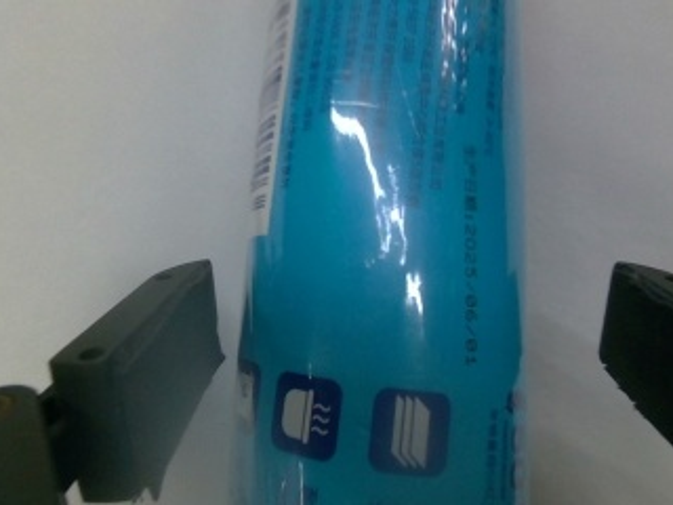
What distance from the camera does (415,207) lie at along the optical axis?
0.08 meters

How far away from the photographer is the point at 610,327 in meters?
0.09

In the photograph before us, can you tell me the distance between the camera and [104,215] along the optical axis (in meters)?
0.14

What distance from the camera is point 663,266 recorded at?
12.5 centimetres

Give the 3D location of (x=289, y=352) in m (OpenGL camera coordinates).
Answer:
(-0.008, -0.017, -0.078)

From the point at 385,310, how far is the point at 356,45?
1.91 inches

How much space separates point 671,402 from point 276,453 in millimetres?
68

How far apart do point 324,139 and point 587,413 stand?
10.3cm

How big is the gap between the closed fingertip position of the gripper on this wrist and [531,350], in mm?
44

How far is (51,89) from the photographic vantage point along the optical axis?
0.482 feet

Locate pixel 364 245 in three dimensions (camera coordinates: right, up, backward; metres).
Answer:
(0.005, 0.001, -0.077)

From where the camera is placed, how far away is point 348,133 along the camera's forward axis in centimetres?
8.0

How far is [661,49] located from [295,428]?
0.15 metres

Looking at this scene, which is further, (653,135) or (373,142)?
(653,135)

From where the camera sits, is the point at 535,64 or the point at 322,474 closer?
the point at 322,474

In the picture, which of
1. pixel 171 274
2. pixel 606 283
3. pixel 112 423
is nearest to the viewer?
pixel 112 423

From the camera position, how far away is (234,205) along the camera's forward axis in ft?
0.45

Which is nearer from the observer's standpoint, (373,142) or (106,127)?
(373,142)

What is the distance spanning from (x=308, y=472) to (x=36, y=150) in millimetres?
129

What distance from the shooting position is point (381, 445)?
7.3 cm

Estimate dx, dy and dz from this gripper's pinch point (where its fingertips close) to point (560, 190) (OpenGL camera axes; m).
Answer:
(0.050, 0.027, -0.019)

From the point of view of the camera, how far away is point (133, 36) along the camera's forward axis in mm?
148

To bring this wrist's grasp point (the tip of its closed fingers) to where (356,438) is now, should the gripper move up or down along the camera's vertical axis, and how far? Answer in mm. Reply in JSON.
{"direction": "down", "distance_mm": 22}

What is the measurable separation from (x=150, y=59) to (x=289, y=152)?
0.296 ft

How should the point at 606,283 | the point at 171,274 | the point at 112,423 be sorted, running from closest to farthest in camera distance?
the point at 112,423
the point at 171,274
the point at 606,283

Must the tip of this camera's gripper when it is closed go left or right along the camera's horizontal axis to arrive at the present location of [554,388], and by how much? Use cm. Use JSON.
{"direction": "right", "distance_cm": 4.4}

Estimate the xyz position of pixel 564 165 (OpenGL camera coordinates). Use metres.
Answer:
(0.068, 0.026, -0.132)
